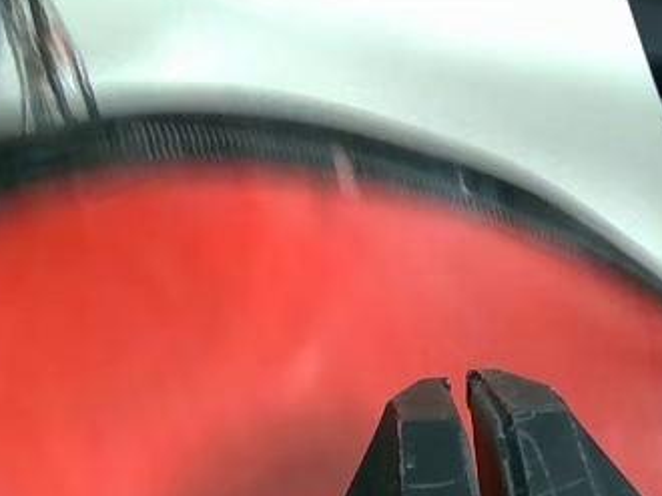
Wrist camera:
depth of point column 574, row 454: 0.071 m
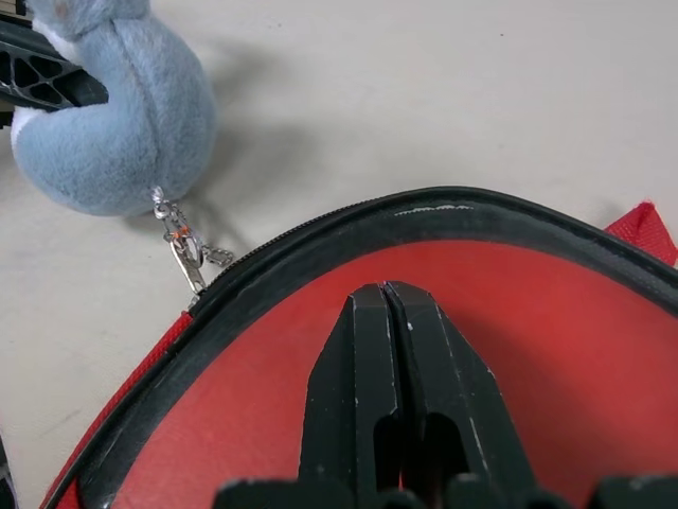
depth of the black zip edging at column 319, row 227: 0.127 m
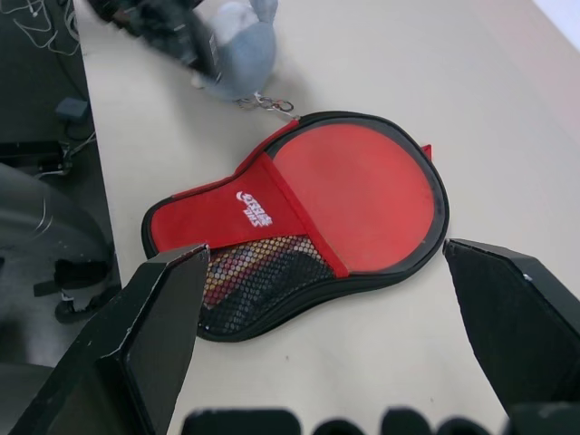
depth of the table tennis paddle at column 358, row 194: 0.325 m
